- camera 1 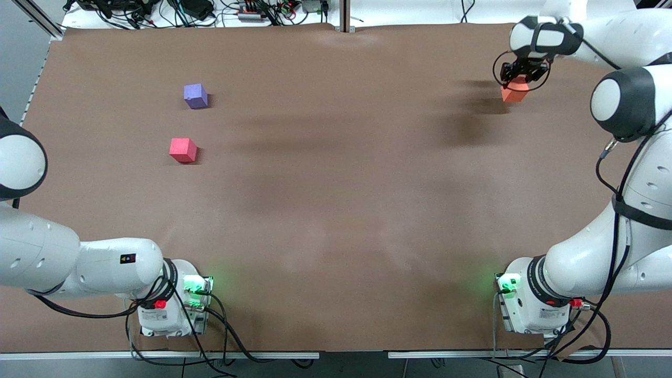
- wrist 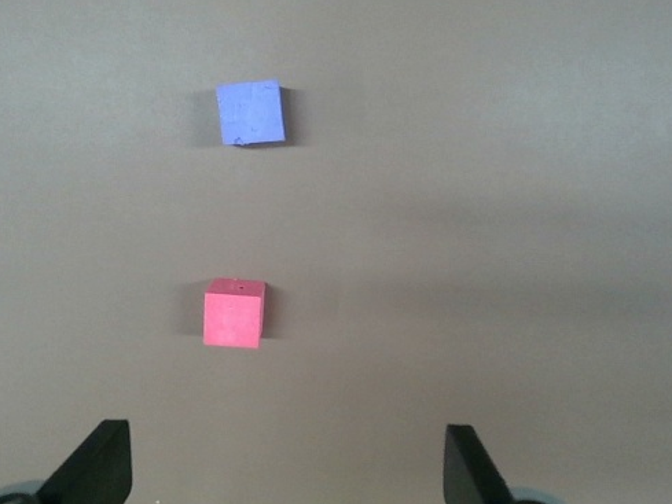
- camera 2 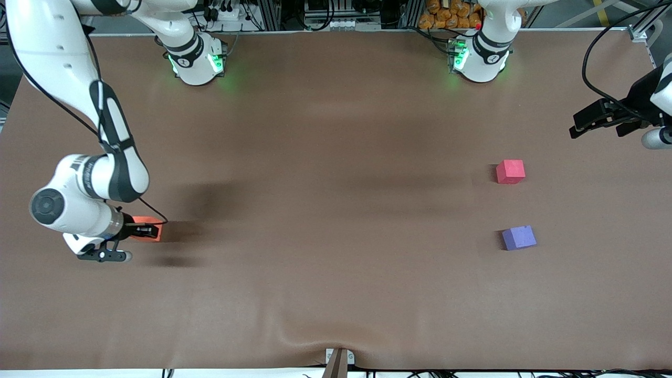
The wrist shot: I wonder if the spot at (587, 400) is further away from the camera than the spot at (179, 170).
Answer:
yes
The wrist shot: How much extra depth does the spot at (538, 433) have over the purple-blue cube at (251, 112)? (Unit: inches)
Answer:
6.2 inches
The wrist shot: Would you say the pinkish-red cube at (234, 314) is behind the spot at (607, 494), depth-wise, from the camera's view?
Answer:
no
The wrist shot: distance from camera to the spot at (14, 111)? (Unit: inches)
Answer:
22.2 inches
